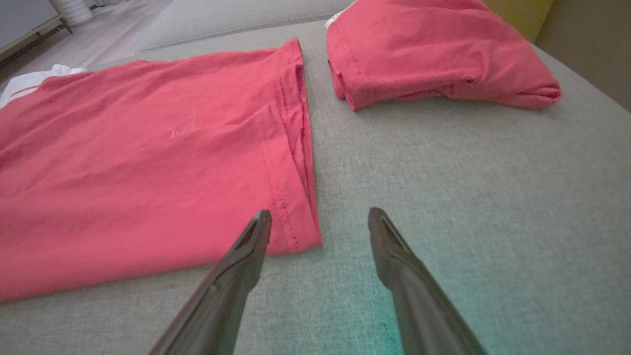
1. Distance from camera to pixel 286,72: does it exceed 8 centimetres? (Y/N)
Y
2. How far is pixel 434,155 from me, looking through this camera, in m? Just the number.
0.152
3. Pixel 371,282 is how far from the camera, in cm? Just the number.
11.4
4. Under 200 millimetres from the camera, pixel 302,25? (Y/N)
N
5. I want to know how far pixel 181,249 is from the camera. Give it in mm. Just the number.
124
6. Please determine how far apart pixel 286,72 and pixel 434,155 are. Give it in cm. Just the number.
12.3
